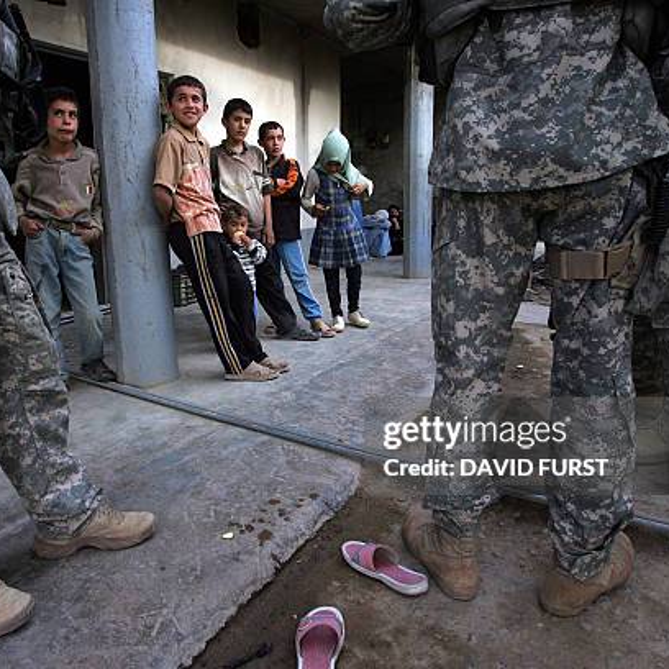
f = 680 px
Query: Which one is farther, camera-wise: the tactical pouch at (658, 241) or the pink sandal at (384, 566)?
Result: pink sandal
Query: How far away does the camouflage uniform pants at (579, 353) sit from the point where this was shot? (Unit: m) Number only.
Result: 1.3
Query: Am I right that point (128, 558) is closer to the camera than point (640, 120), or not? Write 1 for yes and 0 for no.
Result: 0
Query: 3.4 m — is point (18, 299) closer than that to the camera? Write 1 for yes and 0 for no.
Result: 1
